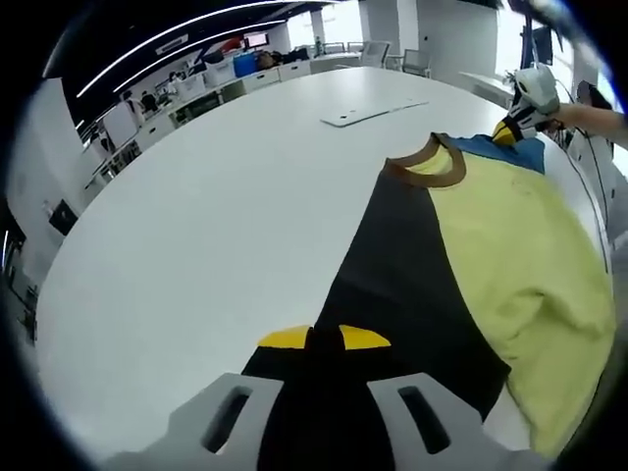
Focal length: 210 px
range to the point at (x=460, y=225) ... 15.4 cm
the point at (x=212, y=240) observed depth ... 18.2 cm
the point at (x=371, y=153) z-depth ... 23.9 cm
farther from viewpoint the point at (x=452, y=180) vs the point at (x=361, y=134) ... the point at (x=361, y=134)
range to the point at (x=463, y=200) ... 17.2 cm
